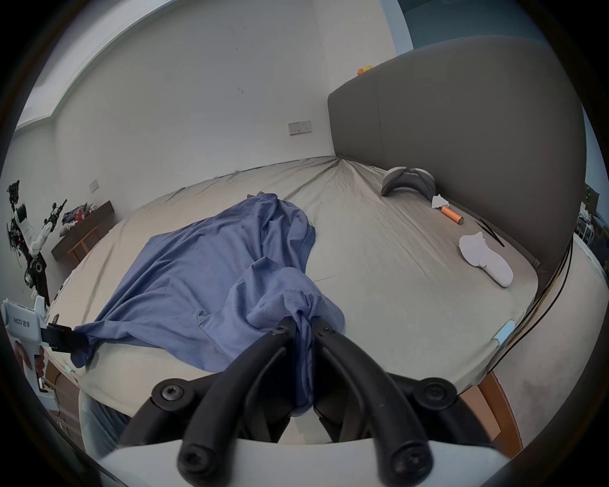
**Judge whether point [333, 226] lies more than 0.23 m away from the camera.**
yes

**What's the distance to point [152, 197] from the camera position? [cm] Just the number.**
121.6

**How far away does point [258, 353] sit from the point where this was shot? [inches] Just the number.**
2.6

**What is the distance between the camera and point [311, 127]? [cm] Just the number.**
121.7

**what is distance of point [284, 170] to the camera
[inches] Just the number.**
39.3

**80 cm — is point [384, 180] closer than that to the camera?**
yes

